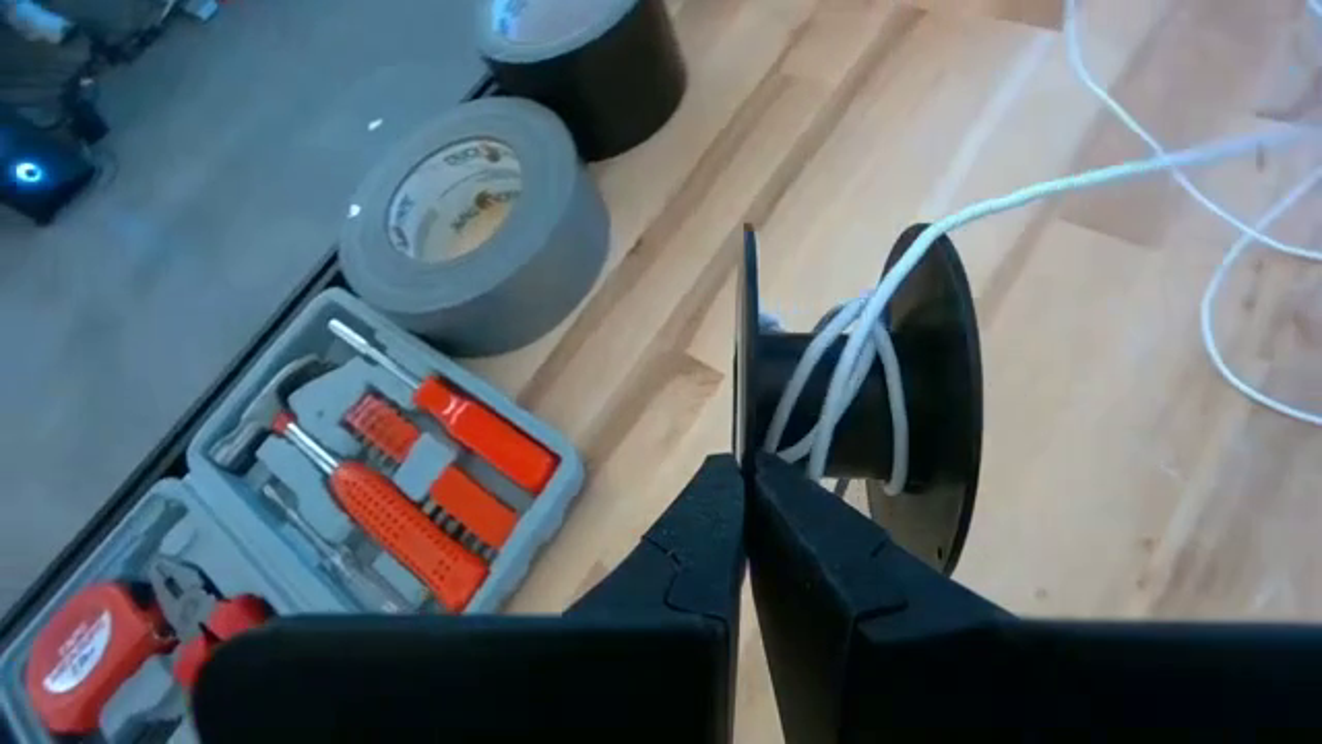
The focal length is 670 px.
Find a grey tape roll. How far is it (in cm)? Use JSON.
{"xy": [484, 164], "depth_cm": 36.9}
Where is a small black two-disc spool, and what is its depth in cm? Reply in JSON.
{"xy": [930, 319], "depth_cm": 12.8}
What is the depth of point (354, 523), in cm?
31.7
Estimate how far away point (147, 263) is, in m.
1.906
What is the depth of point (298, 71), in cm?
211.8
